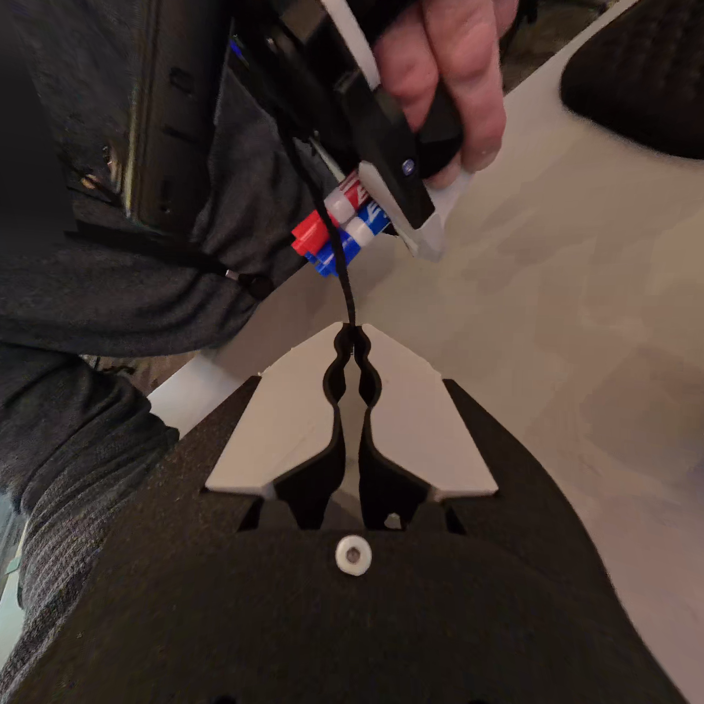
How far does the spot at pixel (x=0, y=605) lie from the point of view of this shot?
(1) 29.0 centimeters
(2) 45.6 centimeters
2
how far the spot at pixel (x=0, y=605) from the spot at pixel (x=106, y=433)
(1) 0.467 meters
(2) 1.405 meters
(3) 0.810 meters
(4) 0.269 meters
1
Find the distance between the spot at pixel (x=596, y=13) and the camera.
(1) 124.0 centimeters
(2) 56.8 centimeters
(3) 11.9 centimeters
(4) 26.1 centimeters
1
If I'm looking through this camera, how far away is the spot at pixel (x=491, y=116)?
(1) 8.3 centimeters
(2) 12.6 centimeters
2
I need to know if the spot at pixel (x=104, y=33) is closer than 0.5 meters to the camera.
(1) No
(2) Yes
2
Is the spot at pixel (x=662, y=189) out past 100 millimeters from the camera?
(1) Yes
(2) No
1
